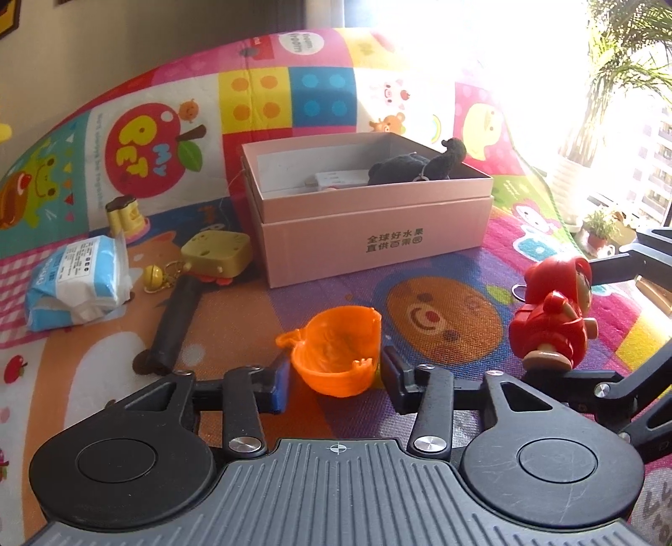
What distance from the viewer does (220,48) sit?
36.4cm

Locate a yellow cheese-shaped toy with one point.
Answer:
(218, 252)

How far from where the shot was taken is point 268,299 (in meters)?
0.218

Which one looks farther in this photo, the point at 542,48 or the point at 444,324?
the point at 542,48

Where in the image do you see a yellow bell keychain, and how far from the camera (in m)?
(153, 276), 0.217 m

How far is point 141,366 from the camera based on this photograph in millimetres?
165

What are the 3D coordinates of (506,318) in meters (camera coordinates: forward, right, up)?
(0.199, 0.121, -0.030)

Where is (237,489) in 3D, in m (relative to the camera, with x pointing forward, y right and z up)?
(0.044, -0.018, -0.038)

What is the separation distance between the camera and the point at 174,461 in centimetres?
4.9

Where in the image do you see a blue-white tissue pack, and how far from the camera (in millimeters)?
(75,286), 171 millimeters

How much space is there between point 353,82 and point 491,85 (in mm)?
323

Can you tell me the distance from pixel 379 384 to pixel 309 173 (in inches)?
11.64

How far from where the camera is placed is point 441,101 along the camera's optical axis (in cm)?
47.1

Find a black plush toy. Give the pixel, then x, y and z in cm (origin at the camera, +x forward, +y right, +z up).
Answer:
(420, 166), at (24.8, 7.1, 9.3)

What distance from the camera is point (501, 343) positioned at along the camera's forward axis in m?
0.181

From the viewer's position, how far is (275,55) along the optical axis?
0.371 m

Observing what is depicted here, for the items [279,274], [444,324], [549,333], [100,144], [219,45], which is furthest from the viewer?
[219,45]

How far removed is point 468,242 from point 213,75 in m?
0.389

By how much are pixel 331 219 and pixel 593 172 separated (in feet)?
5.855

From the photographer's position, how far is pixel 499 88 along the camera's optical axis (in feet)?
1.672

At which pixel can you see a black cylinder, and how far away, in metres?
(175, 323), 0.176 metres

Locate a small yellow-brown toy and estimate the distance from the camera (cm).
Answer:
[126, 214], 27.9 cm

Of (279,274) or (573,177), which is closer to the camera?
(279,274)
